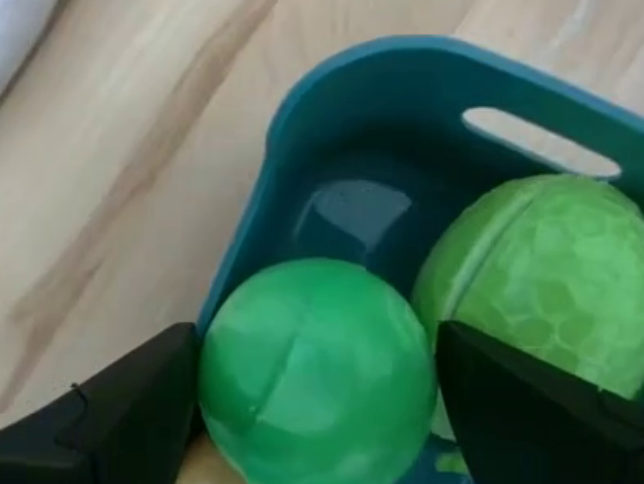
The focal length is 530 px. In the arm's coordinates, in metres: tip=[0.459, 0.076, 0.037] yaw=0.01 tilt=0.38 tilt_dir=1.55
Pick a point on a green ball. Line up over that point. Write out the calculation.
Green ball: pixel (317, 380)
Spot straight below the gripper: (314, 341)
Error right in the picture ≈ -0.003 m
Error up in the picture ≈ -0.001 m
Picture right, in the arm's axes = (cos(yaw), sin(yaw)) = (cos(0.01), sin(0.01)) = (1.000, 0.010)
Picture up, in the arm's axes = (-sin(yaw), cos(yaw)) = (-0.010, 1.000)
Move = error right * picture right + error up * picture up = -0.003 * (1.000, 0.010) + (-0.001) * (-0.010, 1.000) = (-0.003, -0.001) m
Target = tip + move = (0.459, 0.076) + (-0.003, -0.001) = (0.456, 0.075) m
Length of the move = sqrt((-0.003)^2 + (-0.001)^2) = 0.003 m
Lined up before moving (within 0.02 m)? 0.003 < 0.02, so yes
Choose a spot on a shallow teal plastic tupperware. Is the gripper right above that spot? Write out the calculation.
Shallow teal plastic tupperware: pixel (380, 165)
Spot straight below the gripper: (314, 341)
Error right in the picture ≈ 0.019 m
Error up in the picture ≈ 0.042 m
Picture right, in the arm's axes = (cos(yaw), sin(yaw)) = (cos(0.01), sin(0.01)) = (1.000, 0.010)
Picture up, in the arm's axes = (-sin(yaw), cos(yaw)) = (-0.010, 1.000)
Move = error right * picture right + error up * picture up = 0.019 * (1.000, 0.010) + 0.042 * (-0.010, 1.000) = (0.019, 0.042) m
Target = tip + move = (0.459, 0.076) + (0.019, 0.042) = (0.478, 0.118) m
Length of the move = sqrt(0.019^2 + 0.042^2) = 0.046 m
Lined up (within 0.02 m)? 0.046 >= 0.02, so no
